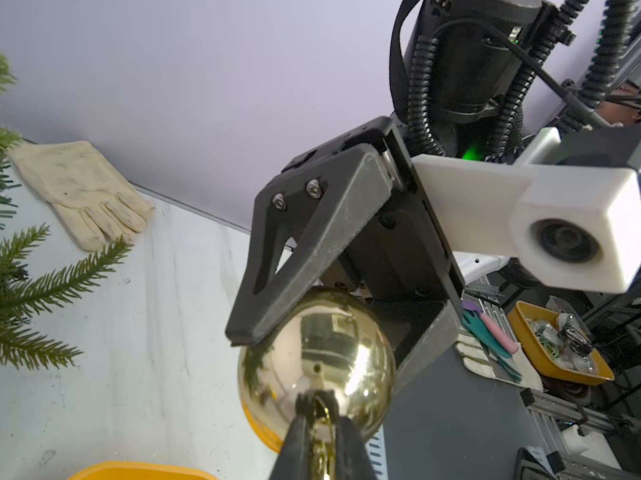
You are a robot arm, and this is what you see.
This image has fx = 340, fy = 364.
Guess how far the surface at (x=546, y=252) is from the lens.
Approx. 0.117 m.

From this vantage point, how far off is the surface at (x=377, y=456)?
Approx. 0.506 m.

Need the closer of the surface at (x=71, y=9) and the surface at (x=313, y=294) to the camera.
The surface at (x=313, y=294).

